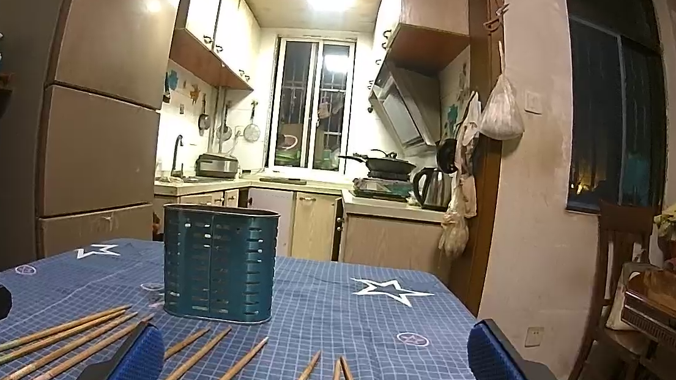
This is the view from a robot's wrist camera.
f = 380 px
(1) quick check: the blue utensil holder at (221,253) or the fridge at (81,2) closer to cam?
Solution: the blue utensil holder
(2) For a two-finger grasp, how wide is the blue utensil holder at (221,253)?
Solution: 5.6 in
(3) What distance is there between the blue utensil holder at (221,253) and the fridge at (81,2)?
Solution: 34.1 in
